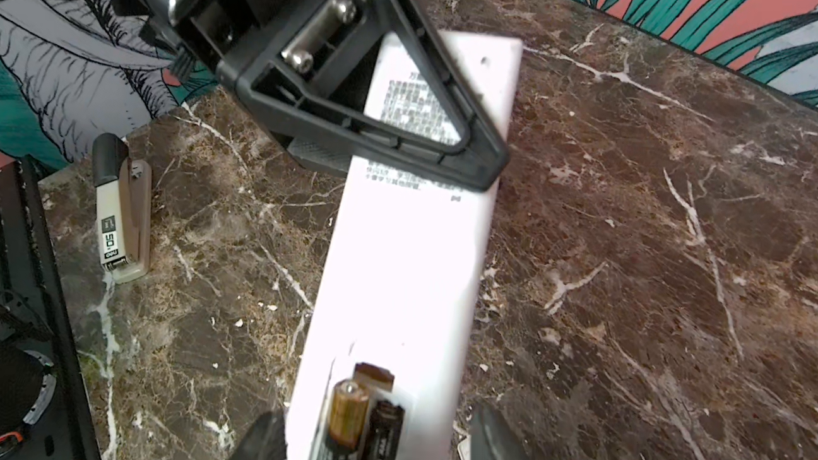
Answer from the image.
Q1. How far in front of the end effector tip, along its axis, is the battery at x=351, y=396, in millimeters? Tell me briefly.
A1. 19 millimetres or so.

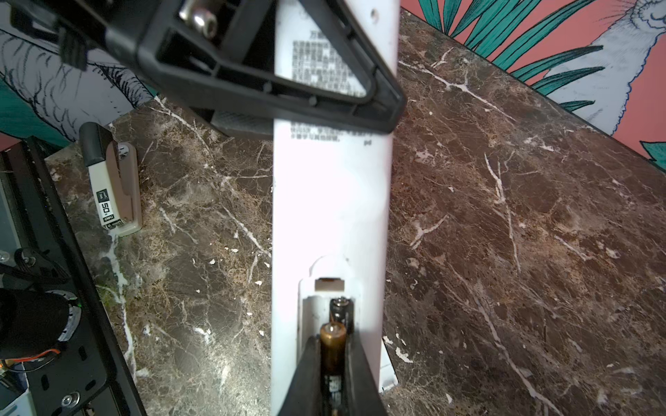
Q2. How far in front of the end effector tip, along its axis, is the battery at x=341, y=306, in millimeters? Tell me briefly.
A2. 6 millimetres or so.

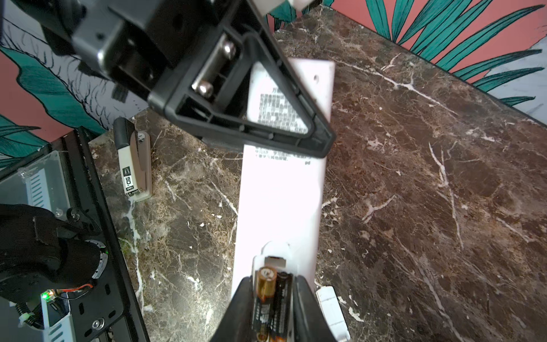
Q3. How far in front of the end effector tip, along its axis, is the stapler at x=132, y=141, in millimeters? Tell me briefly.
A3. 293 millimetres or so.

